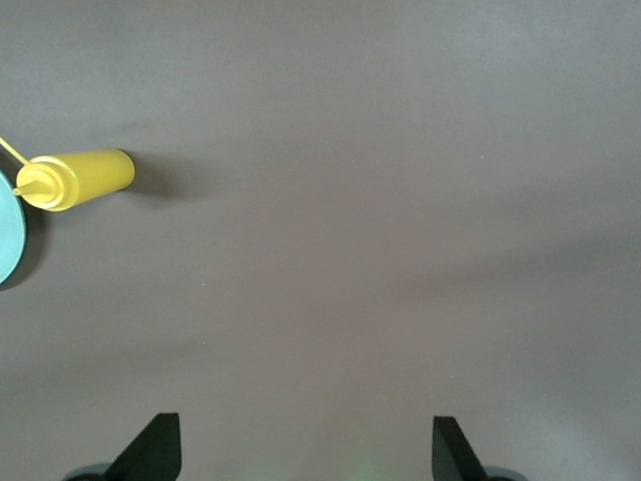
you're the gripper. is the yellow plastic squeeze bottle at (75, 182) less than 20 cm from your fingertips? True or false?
false

